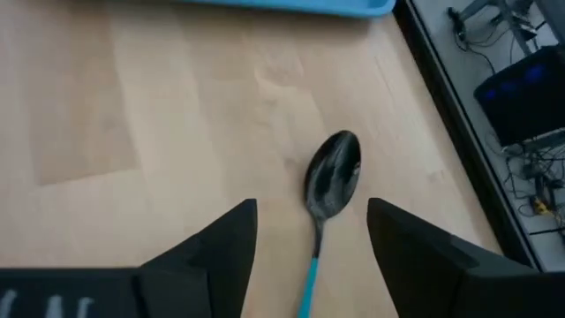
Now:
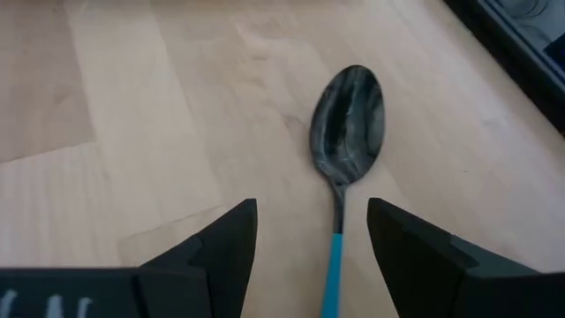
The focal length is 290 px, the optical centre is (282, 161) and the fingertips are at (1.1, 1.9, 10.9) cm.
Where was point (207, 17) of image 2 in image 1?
[231, 58]
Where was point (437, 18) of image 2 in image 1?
[409, 80]
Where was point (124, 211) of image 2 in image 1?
[161, 229]
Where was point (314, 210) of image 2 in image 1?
[299, 240]
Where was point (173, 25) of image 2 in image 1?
[203, 65]
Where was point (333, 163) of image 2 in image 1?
[317, 202]
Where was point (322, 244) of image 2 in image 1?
[301, 268]
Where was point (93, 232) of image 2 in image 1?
[137, 246]
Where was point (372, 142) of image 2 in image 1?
[347, 190]
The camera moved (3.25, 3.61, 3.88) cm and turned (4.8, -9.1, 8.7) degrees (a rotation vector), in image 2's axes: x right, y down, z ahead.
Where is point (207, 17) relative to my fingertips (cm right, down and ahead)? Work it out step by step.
Same point in image 1: (231, 58)
Lens distortion: small
Corrected for the turn = (231, 58) rotated by (-4.8, 9.1, -8.7) degrees = (266, 91)
Shift in y = 91 - 17 = 74 px
Pixels from centre = 91 - 161 = -70 px
Depth = (focal length · move down - pixels from centre · move ahead) / shift = (290 · 3.61 - (-70) · 3.88) / 74 = (1046.9 - (-271.6)) / 74 = 1318.5 / 74 = 17.8 cm
Right of the camera = (x - centre x) · depth / focal length = (207 - 282) · 17.8 / 290 = -4.6 cm
Down from the camera = (y - centre y) · depth / focal length = (17 - 161) · 17.8 / 290 = -8.8 cm
Offset = (right, down, depth) - fingertips = (-4.6, -8.8, 17.8) - (1.1, 1.9, 10.9) = (-5.7, -10.7, 6.9) cm
If I closed now, would that point be between the fingertips? no
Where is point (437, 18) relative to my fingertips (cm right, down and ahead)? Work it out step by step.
Same point in image 1: (409, 80)
Lens distortion: small
Corrected for the turn = (409, 80) rotated by (-4.8, 9.1, -8.7) degrees = (451, 77)
Shift in y = 77 - 18 = 59 px
Pixels from centre = 77 - 161 = -84 px
Depth = (focal length · move down - pixels from centre · move ahead) / shift = (290 · 3.61 - (-84) · 3.88) / 59 = (1046.9 - (-325.92)) / 59 = 1372.82 / 59 = 23.3 cm
Right of the camera ≈ 12.5 cm
Down from the camera ≈ -11.7 cm
Offset = (right, down, depth) - fingertips = (12.5, -11.7, 23.3) - (1.1, 1.9, 10.9) = (11.4, -13.6, 12.4) cm
If I closed now, would that point be between the fingertips? no
